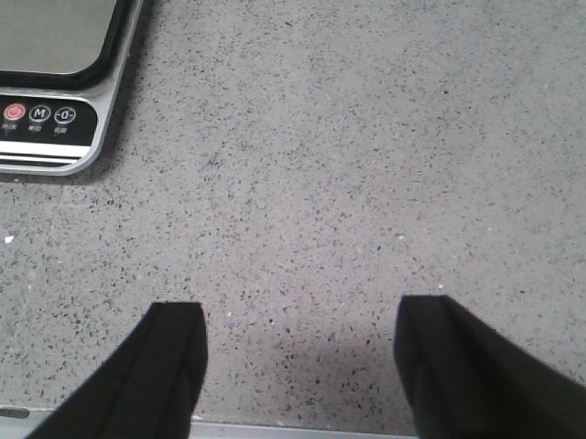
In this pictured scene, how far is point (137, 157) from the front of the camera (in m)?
0.28

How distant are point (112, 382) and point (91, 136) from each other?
214 mm

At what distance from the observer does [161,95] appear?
1.000 ft

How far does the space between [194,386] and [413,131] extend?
9.75 inches

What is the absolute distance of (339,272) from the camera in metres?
0.25

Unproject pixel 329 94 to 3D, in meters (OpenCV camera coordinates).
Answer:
(0.027, -0.080, 0.314)

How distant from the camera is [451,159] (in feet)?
0.96

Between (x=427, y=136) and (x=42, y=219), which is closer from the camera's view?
(x=42, y=219)

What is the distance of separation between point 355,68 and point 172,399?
0.29 m

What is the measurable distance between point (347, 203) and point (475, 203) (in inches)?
3.13

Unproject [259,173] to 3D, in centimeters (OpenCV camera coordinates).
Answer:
(-1.9, -2.2, 28.1)

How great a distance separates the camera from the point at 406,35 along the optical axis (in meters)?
0.35

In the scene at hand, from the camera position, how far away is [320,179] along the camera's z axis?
28.1 centimetres

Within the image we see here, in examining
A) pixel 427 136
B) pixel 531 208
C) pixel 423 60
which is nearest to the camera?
pixel 531 208

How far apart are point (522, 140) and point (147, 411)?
303 millimetres

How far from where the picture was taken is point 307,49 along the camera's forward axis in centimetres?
33.3

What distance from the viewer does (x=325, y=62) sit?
32.8cm

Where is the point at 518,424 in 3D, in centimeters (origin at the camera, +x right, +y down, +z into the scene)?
(3.4, 3.3, 6.8)

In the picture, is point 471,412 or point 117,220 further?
point 117,220

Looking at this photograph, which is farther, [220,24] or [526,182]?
[220,24]

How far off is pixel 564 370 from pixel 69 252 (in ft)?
0.89

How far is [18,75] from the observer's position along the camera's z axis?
265 millimetres

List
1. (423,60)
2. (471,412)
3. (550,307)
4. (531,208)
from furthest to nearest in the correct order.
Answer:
(423,60) → (531,208) → (550,307) → (471,412)
